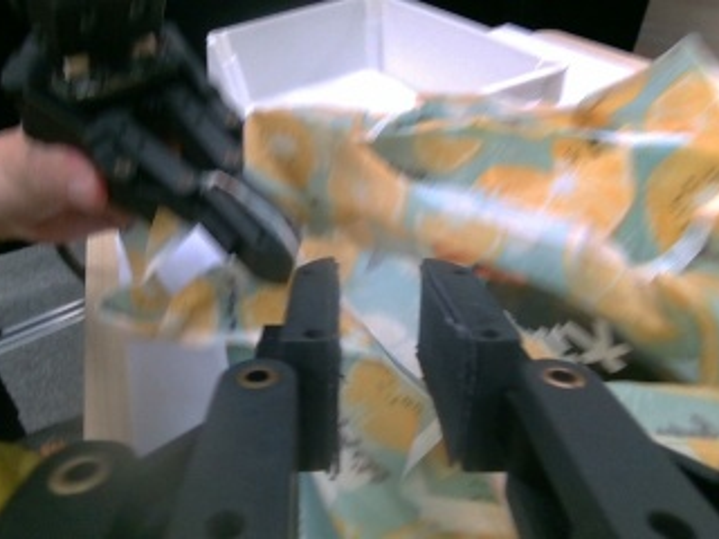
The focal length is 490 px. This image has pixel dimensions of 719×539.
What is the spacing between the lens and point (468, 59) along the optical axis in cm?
40.5

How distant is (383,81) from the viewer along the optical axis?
531 millimetres

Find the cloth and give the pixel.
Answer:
(592, 192)

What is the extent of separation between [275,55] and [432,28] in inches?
6.65

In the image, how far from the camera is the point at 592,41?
1.157 meters

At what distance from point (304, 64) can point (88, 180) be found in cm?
39.7

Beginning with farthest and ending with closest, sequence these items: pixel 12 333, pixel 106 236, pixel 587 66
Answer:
pixel 12 333 > pixel 587 66 > pixel 106 236

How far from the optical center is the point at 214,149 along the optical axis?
0.616 feet

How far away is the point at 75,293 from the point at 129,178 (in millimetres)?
1450

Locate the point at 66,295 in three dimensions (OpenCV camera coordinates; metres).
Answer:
(-0.871, 0.077, 1.403)

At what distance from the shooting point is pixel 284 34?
50.2cm

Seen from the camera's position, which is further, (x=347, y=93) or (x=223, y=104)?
(x=347, y=93)

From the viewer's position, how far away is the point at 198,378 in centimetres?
26.7

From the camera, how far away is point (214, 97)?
19.5 cm

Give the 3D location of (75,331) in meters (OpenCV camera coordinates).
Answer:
(-0.779, 0.169, 1.296)

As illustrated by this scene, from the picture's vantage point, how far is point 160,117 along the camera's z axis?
0.189 meters

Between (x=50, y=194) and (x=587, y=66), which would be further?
(x=587, y=66)

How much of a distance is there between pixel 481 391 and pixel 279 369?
0.031 meters
